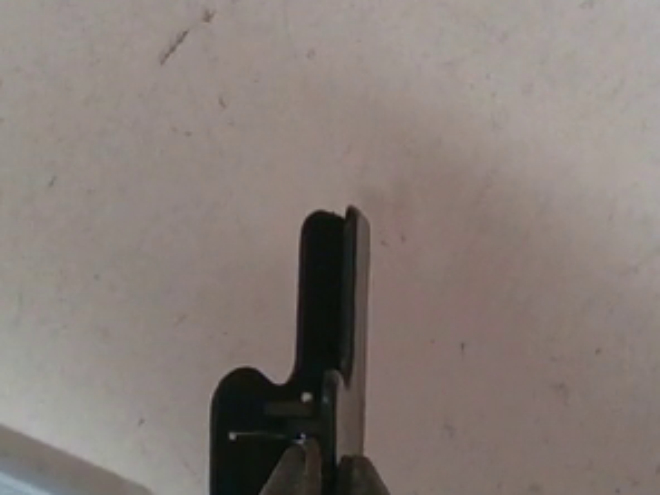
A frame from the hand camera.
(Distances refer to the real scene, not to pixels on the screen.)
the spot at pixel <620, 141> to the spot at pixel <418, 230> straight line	6.1 centimeters
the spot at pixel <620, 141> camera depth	23.7 centimeters
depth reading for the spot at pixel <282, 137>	22.0 centimeters
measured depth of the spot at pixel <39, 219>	20.6 centimeters
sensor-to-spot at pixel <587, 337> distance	22.8 centimeters
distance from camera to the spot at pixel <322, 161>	22.1 centimeters
